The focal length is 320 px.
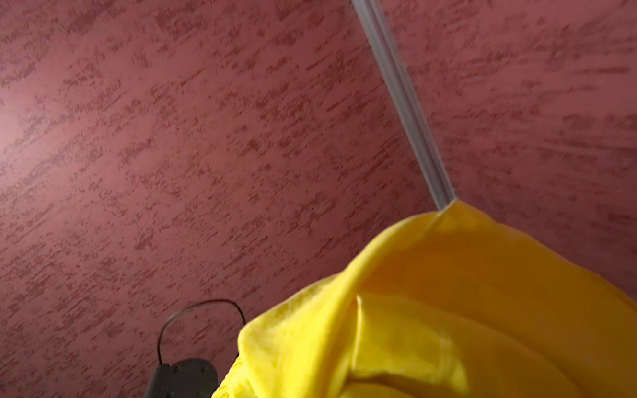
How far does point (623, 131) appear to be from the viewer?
0.417 meters

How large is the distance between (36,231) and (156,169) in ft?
0.768

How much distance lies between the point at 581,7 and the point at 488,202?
16.40 inches

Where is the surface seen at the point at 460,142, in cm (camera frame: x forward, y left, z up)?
(69.0, -28.6, 10.7)

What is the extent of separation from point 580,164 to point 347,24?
459mm

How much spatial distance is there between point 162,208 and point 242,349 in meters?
0.599

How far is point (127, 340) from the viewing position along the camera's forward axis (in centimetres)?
64.0

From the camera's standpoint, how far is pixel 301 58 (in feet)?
2.126

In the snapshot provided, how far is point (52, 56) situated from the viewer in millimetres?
500

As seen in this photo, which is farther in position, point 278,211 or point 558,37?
point 278,211

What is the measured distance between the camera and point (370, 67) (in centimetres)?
70.6

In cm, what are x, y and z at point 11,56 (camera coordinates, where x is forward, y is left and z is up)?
(48.0, 49.0, 21.2)

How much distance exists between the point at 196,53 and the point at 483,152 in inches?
22.22

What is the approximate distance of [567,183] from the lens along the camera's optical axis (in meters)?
0.531

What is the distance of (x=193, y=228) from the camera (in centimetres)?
64.1

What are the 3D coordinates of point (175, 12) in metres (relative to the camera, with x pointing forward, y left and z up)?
(0.552, 0.251, 0.304)

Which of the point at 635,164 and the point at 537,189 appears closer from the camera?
the point at 635,164

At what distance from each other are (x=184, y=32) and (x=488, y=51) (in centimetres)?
49.6

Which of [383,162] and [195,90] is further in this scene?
[383,162]

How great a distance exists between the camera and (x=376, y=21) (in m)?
0.654

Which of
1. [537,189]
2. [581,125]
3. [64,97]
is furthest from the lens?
[537,189]

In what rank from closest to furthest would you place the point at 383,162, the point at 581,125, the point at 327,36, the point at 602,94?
the point at 602,94
the point at 581,125
the point at 327,36
the point at 383,162

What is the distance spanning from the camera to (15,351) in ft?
1.864
